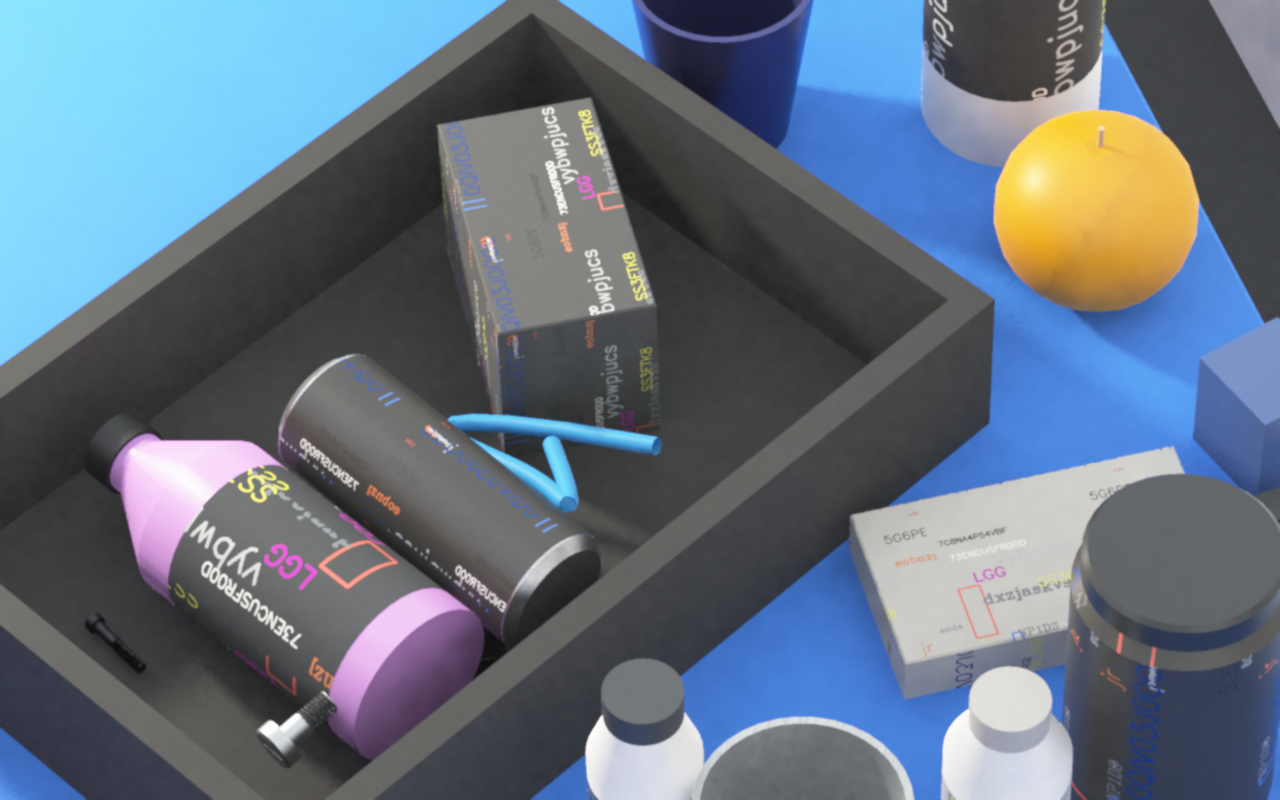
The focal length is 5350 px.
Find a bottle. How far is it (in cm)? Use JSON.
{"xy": [643, 737], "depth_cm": 193.1}
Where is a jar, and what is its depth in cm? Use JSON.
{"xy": [1174, 644], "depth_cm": 193.0}
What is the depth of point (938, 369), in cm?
211.0
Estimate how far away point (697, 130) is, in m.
2.180
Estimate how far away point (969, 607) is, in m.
2.077
